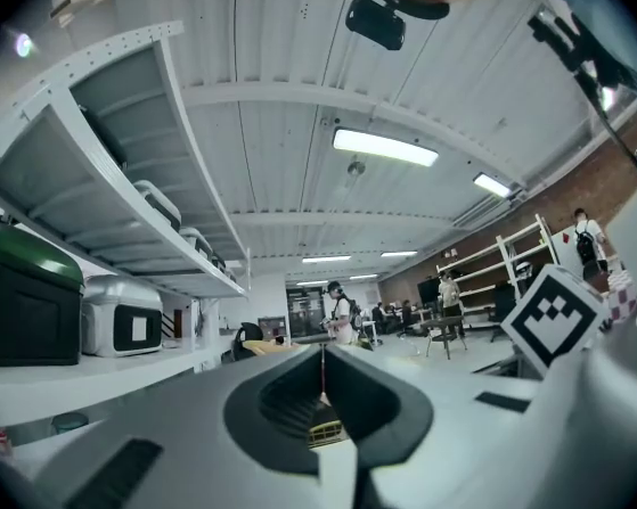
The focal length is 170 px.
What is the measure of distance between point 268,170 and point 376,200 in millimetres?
1829

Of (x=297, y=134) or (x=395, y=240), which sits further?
(x=395, y=240)

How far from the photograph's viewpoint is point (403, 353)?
312.5 centimetres

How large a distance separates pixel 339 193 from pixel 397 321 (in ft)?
15.377

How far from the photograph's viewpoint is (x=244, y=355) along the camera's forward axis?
0.892 meters

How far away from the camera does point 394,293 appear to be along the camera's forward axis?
5.556 metres

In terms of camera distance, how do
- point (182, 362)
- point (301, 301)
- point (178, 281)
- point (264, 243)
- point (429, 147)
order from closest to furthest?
point (182, 362) < point (178, 281) < point (429, 147) < point (264, 243) < point (301, 301)

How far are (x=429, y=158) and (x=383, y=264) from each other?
421.6 cm

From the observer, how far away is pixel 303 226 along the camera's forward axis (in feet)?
10.873

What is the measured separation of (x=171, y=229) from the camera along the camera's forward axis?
0.475m

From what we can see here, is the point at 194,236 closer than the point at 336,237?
Yes

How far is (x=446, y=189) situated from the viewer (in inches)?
101.79

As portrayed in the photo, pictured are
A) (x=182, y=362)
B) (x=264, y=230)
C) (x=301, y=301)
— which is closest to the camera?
(x=182, y=362)

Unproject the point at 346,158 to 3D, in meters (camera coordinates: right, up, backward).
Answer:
(0.342, 1.183, -1.958)

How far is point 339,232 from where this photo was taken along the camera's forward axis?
148.08 inches

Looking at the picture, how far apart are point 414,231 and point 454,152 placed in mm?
2520

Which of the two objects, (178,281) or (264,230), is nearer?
(178,281)

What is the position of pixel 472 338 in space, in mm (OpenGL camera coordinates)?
(3243, -1766, -2637)

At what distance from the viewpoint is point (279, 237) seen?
11.888ft

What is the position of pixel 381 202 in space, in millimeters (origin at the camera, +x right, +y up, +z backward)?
(1102, 937, -2880)

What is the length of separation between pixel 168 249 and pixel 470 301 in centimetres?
542.8

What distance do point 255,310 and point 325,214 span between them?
11.854ft

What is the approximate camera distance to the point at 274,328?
4830mm
